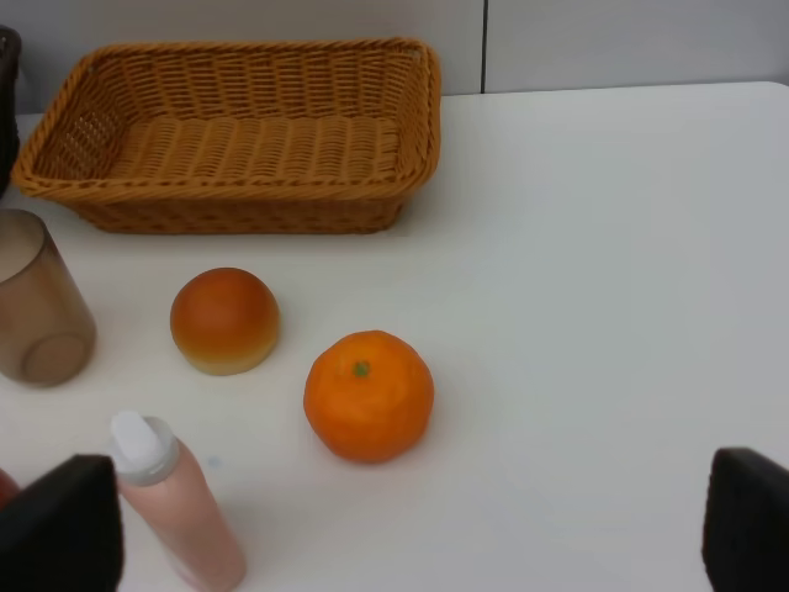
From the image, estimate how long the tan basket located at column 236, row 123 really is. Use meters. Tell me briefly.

0.299 meters or so.

